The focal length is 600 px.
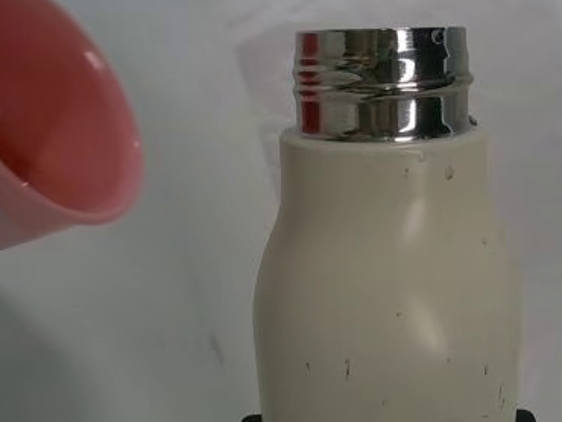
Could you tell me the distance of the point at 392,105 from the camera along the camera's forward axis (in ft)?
0.380

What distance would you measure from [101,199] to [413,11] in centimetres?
48.5

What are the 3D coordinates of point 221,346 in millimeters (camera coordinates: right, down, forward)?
(-34, 79, 350)

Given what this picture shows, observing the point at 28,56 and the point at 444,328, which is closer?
the point at 444,328

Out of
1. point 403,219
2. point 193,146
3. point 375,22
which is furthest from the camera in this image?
point 375,22

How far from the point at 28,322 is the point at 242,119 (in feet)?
1.062

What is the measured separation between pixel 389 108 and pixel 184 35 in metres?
0.395

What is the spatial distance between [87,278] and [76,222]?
0.132 m

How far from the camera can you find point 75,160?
0.610 feet

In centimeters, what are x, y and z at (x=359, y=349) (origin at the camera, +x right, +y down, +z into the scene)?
(1.6, 2.8, 11.9)

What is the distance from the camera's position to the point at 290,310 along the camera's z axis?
0.127 metres

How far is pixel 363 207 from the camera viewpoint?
0.118 metres

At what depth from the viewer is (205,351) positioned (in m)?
0.334

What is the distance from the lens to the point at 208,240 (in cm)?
38.8

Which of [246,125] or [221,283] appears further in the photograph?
[246,125]

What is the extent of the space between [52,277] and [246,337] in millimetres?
156

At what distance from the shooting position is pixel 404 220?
0.116 m

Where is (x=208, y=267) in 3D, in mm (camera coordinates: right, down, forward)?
(-43, 35, 374)

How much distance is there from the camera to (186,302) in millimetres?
336

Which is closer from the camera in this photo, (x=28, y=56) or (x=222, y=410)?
(x=28, y=56)

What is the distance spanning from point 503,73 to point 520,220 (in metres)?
0.139

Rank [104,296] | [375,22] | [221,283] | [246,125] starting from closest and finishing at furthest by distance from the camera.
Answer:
[104,296], [221,283], [246,125], [375,22]

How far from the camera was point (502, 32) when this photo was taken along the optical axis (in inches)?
21.25
